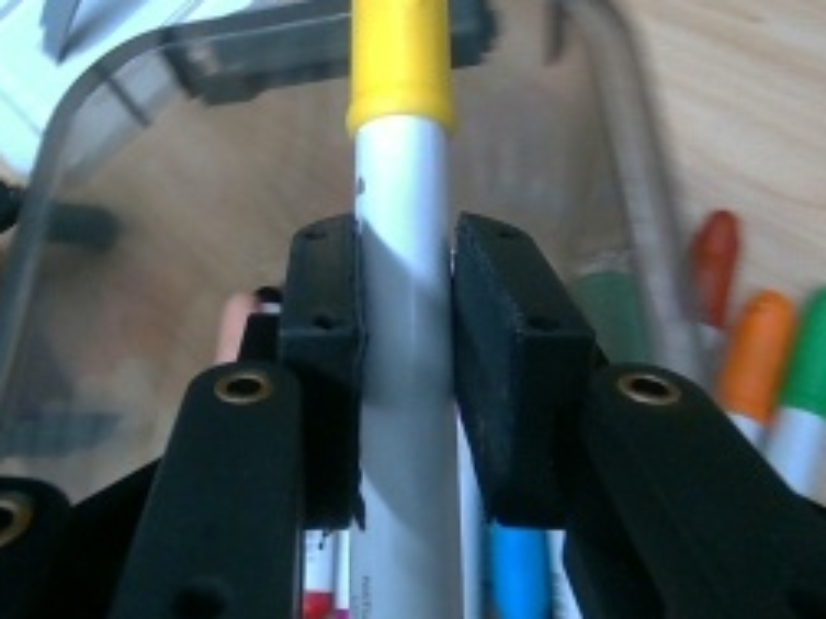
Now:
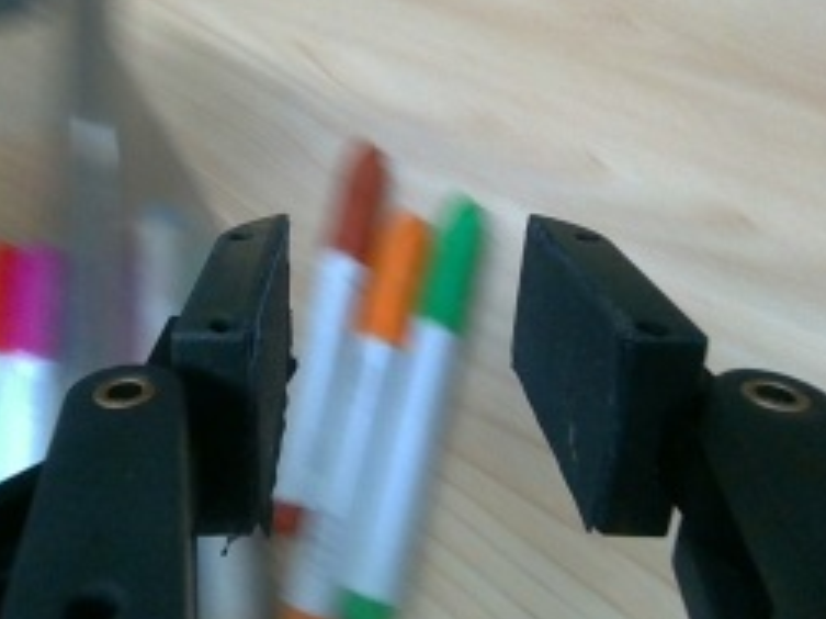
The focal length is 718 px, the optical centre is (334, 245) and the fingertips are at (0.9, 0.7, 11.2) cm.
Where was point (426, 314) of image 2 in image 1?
[797, 403]
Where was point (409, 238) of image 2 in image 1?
[779, 319]
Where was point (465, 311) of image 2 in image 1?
out of view
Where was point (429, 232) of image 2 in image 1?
[796, 316]
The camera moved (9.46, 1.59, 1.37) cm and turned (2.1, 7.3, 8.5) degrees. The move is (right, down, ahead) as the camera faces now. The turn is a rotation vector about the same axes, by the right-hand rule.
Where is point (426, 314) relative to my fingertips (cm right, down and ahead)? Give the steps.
In image 1: (797, 403)
Lens distortion: small
Corrected for the turn = (797, 403) rotated by (-2.1, -7.3, -8.5) degrees = (698, 359)
Parallax in x = 698 - 426 = 272 px
Pixels from centre = 698 - 334 = 364 px
Depth = (focal length · move right - pixels from centre · move ahead) / parallax = (718 · 9.46 - 364 · 1.37) / 272 = (6792.28 - 498.68) / 272 = 6293.6 / 272 = 23.1 cm
Right of the camera = (x - centre x) · depth / focal length = (426 - 334) · 23.1 / 718 = 3.0 cm
Down from the camera = (y - centre y) · depth / focal length = (314 - 245) · 23.1 / 718 = 2.2 cm
From the fingertips = (right, down, depth) - fingertips = (3.0, 2.2, 23.1) - (0.9, 0.7, 11.2) = (2.1, 1.5, 11.9) cm
Between the fingers? no
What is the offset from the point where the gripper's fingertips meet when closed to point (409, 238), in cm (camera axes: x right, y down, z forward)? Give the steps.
In image 1: (779, 319)
Lens distortion: small
Corrected for the turn = (779, 319) rotated by (-2.1, -7.3, -8.5) degrees = (670, 284)
Parallax in x = 670 - 409 = 261 px
Pixels from centre = 670 - 334 = 336 px
Depth = (focal length · move right - pixels from centre · move ahead) / parallax = (718 · 9.46 - 336 · 1.37) / 261 = (6792.28 - 460.32) / 261 = 6331.96 / 261 = 24.3 cm
Right of the camera = (x - centre x) · depth / focal length = (409 - 334) · 24.3 / 718 = 2.5 cm
Down from the camera = (y - centre y) · depth / focal length = (238 - 245) · 24.3 / 718 = -0.2 cm
From the fingertips = (right, down, depth) - fingertips = (2.5, -0.2, 24.3) - (0.9, 0.7, 11.2) = (1.6, -0.9, 13.1) cm
Between the fingers? no
